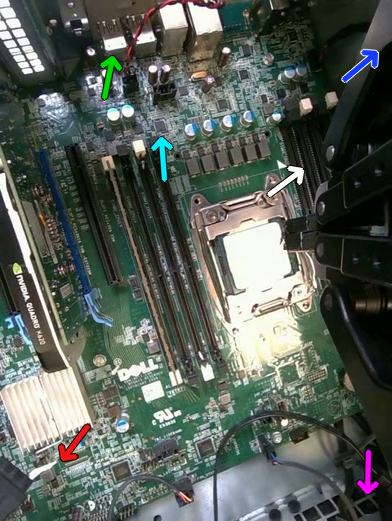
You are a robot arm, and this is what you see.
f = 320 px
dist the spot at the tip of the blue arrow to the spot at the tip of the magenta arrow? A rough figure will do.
12 inches
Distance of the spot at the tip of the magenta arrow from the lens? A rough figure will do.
10 inches
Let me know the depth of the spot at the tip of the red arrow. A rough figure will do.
8 inches
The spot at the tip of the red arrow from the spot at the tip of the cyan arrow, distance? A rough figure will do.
9 inches
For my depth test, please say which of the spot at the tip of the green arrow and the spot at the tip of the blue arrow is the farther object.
The spot at the tip of the green arrow
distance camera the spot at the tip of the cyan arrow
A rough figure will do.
8 inches
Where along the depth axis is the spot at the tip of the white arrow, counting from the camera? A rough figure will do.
9 inches
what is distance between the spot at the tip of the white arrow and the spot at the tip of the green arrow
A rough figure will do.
6 inches
